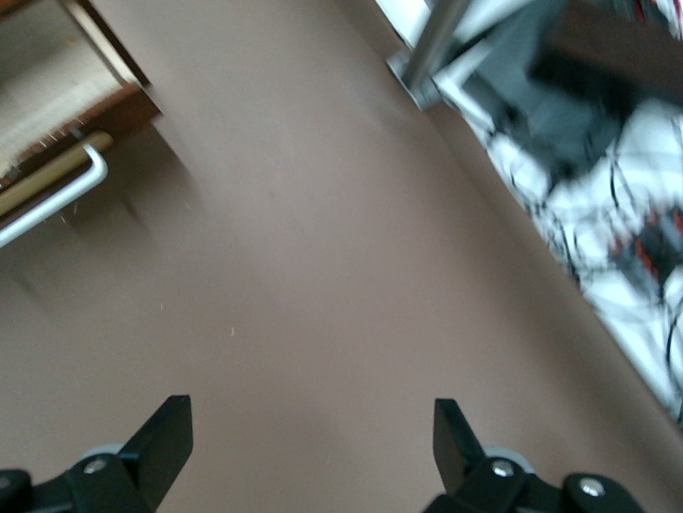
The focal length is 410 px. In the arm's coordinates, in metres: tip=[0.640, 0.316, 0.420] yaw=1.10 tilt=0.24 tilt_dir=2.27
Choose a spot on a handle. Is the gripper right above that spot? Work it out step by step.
Handle: at (60, 195)
Where the gripper would land: (305, 332)
Gap right in the image ≈ -0.248 m
Gap up in the image ≈ 0.153 m
Image right, in the arm's axes = (cos(yaw), sin(yaw)) = (cos(1.10), sin(1.10)) = (0.454, 0.891)
Image up, in the arm's axes = (-sin(yaw), cos(yaw)) = (-0.891, 0.454)
Move = gap right · image right + gap up · image up = -0.248 · (0.454, 0.891) + 0.153 · (-0.891, 0.454) = (-0.249, -0.152) m
New position = tip + move = (0.640, 0.316) + (-0.249, -0.152) = (0.391, 0.164) m
Length of the move = √((-0.249)² + (-0.152)²) = 0.292 m
Lined up (within 0.02 m)? 0.292 ≥ 0.02, so no
